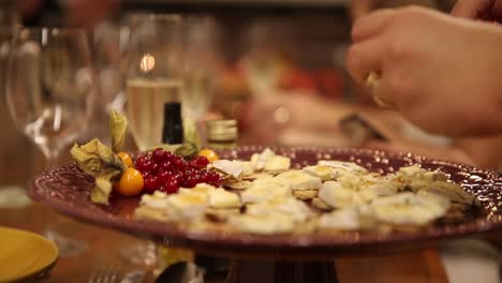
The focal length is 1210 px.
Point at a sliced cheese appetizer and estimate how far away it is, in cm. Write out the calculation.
Pixel: (410, 208)
Opposite edges: (372, 209), (448, 207)
Size in pixels = √((448 - 372)² + (209 - 207)²) = 76 px
True size ≈ 4.8 cm
Depth = focal length · true size / size in pixels = 1210 · 4.8 / 76 = 76.4 cm
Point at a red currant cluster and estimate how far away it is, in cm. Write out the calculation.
Pixel: (174, 172)
Opposite edges: (135, 166), (220, 177)
Size in pixels = √((220 - 135)² + (177 - 166)²) = 86 px
True size ≈ 6.1 cm
Depth = focal length · true size / size in pixels = 1210 · 6.1 / 86 = 85.8 cm
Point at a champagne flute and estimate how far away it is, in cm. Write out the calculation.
Pixel: (150, 91)
Opposite edges: (139, 263), (157, 14)
Size in pixels = √((157 - 139)² + (263 - 14)²) = 250 px
True size ≈ 23.9 cm
Depth = focal length · true size / size in pixels = 1210 · 23.9 / 250 = 115.7 cm
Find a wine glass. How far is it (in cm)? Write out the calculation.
Pixel: (50, 97)
Opposite edges: (46, 28), (61, 255)
Size in pixels = √((61 - 46)² + (255 - 28)²) = 227 px
True size ≈ 21.1 cm
Depth = focal length · true size / size in pixels = 1210 · 21.1 / 227 = 112.5 cm
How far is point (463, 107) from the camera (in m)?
0.762
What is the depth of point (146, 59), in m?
1.164
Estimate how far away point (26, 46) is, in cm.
110.2
